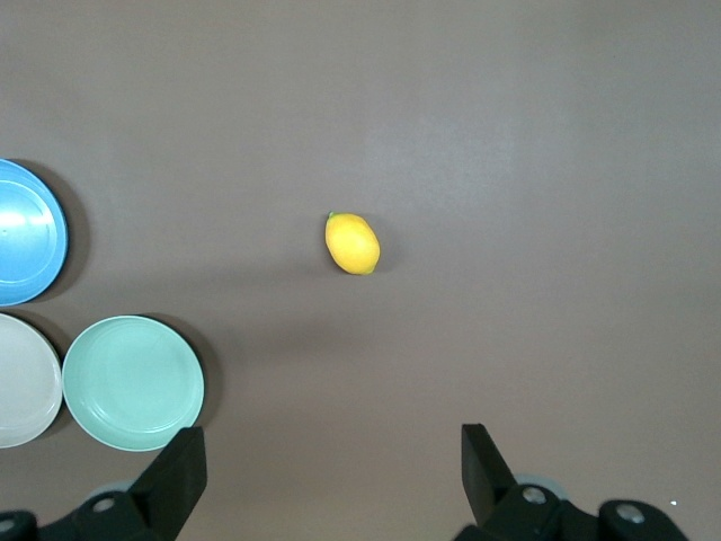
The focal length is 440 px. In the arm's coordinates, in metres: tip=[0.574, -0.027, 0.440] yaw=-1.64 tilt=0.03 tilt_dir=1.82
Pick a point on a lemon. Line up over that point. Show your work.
Lemon: pixel (352, 241)
Where the gripper would land: (362, 275)
Gap right in the image ~ -0.010 m
Gap up in the image ~ 0.049 m
Image right, in the arm's axes = (cos(yaw), sin(yaw)) = (cos(-1.64), sin(-1.64)) = (-0.069, -0.998)
Image up, in the arm's axes = (-sin(yaw), cos(yaw)) = (0.998, -0.069)
Move = gap right * image right + gap up * image up = -0.010 * (-0.069, -0.998) + 0.049 * (0.998, -0.069) = (0.050, 0.007) m
New position = tip + move = (0.574, -0.027) + (0.050, 0.007) = (0.624, -0.020) m
Distance to move = sqrt(0.050**2 + 0.007**2) = 0.050 m
Already lined up (within 0.02 m)? 0.050 >= 0.02, so no
